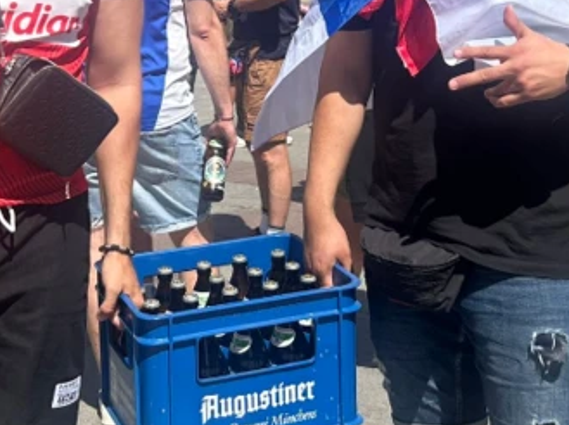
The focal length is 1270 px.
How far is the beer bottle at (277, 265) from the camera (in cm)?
288.5
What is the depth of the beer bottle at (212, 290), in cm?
277.1
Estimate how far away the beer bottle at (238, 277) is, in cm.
296.1
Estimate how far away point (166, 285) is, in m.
2.812
